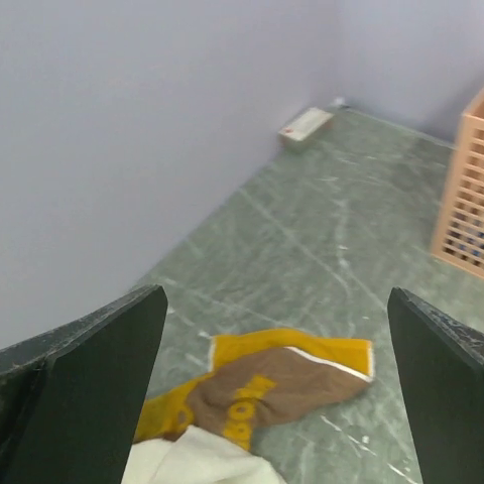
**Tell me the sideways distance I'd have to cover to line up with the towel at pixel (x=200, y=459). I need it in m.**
0.101m left

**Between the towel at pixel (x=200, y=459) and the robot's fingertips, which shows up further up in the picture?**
the robot's fingertips

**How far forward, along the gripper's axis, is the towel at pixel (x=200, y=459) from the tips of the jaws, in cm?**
4.2cm

